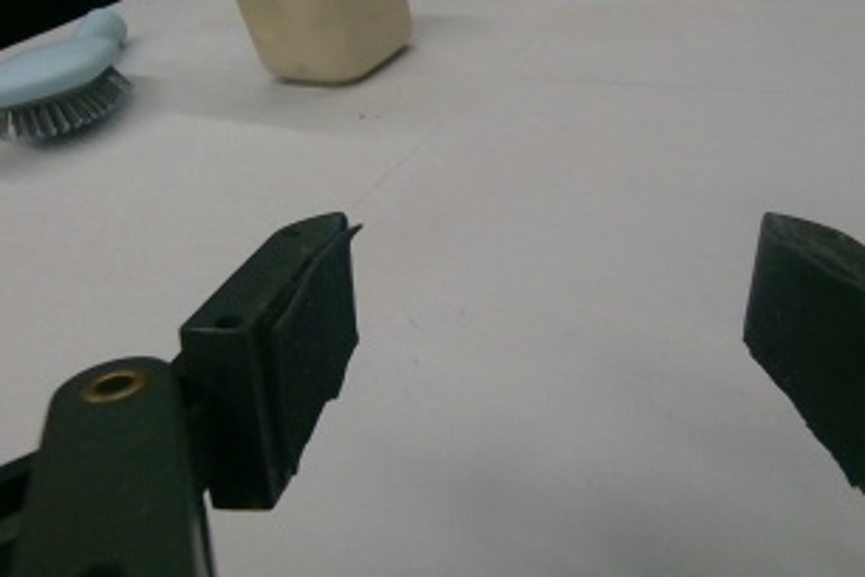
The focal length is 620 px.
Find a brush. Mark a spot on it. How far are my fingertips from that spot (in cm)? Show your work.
Where the fingertips would meet: at (550, 273), depth ≈ 11.2 cm
Brush: at (55, 89), depth ≈ 33.6 cm
Ahead = object depth − fingertip depth = 33.6 − 11.2 = 22.4 cm
Right of the fingertips ≈ -25.5 cm
Down from the fingertips ≈ -8.8 cm
Distance = √(ahead² + right² + down²) = √(22.4² + (-25.5)² + (-8.8)²) = 35.1 cm
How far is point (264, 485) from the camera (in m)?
0.072
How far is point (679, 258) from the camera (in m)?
0.206
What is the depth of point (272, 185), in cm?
28.5
